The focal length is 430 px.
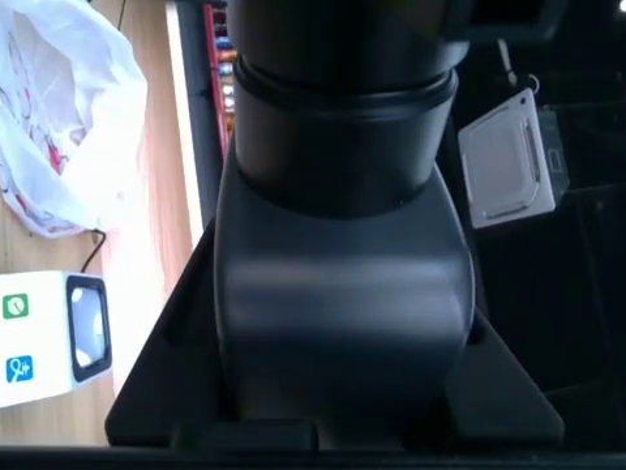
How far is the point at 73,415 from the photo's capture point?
46.7 cm

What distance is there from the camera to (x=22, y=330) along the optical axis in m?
0.298

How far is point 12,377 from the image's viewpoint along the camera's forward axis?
291 millimetres

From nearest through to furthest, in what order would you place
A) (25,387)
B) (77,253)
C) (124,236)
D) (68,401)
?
(25,387) → (68,401) → (77,253) → (124,236)

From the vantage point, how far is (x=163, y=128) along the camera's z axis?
0.799 m

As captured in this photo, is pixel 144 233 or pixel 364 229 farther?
pixel 144 233

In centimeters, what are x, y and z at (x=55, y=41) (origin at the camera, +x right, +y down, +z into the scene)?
(-32.2, -24.3, 51.4)

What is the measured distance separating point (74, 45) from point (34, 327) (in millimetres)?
400

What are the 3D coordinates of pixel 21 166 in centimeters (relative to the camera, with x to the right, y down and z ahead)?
(-25.9, -6.1, 36.3)

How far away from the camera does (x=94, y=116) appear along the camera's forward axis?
1.933ft

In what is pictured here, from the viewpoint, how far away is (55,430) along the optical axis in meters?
0.411

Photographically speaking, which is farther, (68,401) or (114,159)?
(114,159)

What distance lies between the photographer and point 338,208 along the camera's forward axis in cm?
6.7

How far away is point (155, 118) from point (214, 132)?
0.165 m

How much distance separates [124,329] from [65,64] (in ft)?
1.404

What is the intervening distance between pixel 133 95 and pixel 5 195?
0.287 metres

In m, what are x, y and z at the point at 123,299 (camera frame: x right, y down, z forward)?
(-0.332, 0.114, 0.729)

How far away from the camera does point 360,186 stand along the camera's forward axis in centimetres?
6.5

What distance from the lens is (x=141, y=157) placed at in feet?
2.554

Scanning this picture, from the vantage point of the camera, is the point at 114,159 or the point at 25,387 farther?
the point at 114,159

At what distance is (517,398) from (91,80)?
658 mm

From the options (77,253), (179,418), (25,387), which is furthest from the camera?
(77,253)
